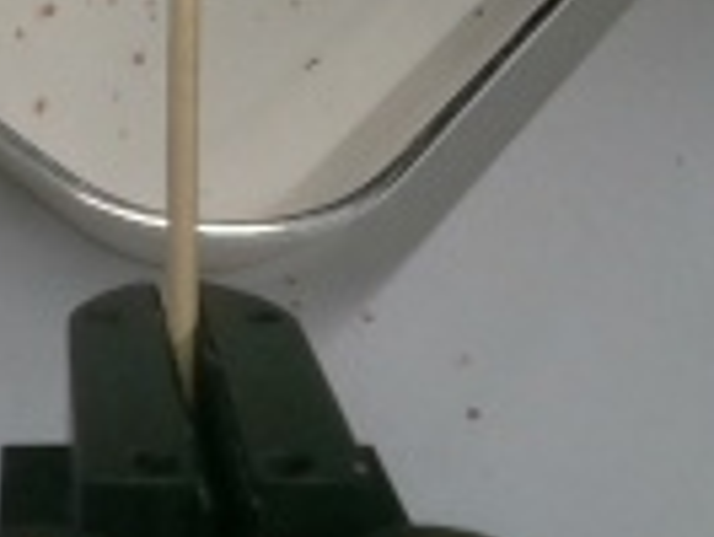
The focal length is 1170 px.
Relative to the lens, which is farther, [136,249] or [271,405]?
[136,249]

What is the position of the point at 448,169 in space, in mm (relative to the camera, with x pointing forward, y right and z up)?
(175, 12, 14)

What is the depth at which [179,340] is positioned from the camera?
0.307 ft

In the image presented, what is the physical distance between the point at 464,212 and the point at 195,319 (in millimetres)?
81

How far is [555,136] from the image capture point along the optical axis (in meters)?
0.18

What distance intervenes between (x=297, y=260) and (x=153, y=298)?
0.203 ft

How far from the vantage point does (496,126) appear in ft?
0.60

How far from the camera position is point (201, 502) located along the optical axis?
75 mm

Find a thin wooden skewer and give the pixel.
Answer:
[185,18]

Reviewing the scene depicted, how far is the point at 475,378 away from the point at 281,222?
36 millimetres

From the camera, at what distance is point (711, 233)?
7.10 inches

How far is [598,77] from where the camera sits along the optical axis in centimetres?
19.2

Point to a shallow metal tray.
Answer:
(416, 131)

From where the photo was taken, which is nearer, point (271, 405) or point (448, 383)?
point (271, 405)

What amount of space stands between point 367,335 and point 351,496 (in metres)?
0.08

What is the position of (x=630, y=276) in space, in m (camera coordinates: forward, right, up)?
(0.173, 0.035, -0.001)

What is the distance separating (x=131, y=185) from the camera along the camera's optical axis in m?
0.16

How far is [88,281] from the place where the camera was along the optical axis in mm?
149
